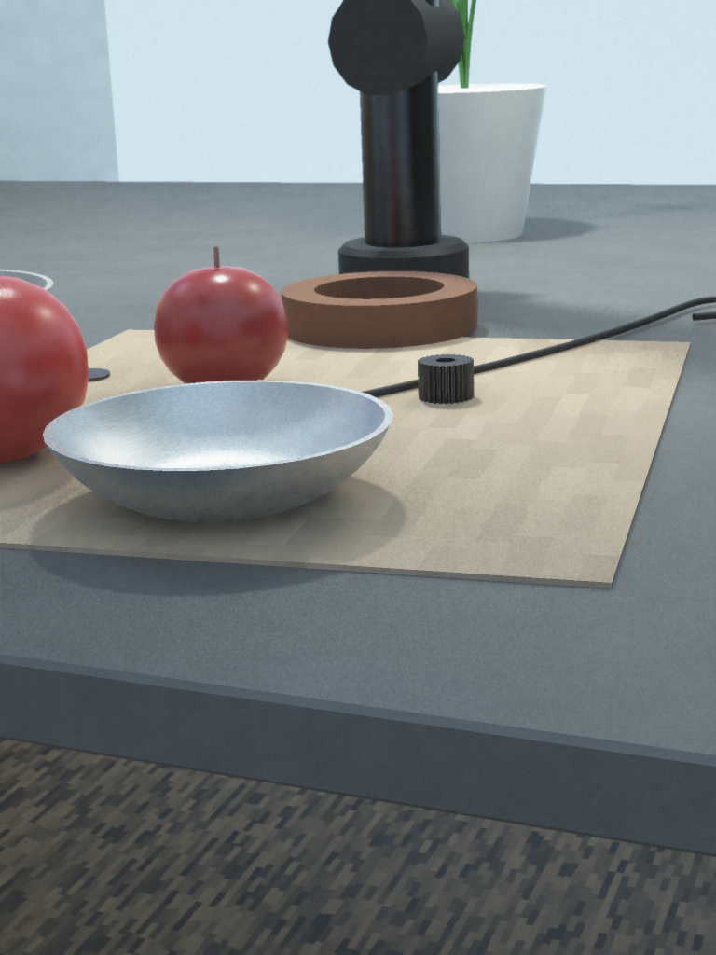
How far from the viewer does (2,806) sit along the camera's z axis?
5.833 feet

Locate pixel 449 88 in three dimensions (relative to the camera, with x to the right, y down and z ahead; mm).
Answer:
(76, -321, 1231)

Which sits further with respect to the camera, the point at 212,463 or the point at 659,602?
the point at 212,463

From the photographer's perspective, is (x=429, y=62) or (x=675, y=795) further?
(x=429, y=62)

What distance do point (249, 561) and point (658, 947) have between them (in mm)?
1102

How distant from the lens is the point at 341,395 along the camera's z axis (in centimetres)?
60.2

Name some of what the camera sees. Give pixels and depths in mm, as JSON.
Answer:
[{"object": "gear", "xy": [446, 379], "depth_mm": 696}]

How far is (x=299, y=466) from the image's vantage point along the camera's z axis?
1.675ft

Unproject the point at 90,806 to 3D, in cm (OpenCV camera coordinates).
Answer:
(-31.6, 38.9, 177.0)

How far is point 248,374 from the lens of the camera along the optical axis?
2.356 feet

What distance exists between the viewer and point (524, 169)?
3.953 ft

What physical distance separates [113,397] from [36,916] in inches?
43.05

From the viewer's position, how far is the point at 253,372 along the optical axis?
71.9 centimetres

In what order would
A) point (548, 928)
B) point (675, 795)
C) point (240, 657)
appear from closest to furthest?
point (675, 795) → point (240, 657) → point (548, 928)

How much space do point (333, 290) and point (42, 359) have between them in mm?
327

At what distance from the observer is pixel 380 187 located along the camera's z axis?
95.0 cm

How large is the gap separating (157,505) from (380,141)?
0.483 metres

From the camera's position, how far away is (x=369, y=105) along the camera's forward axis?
94.1 cm
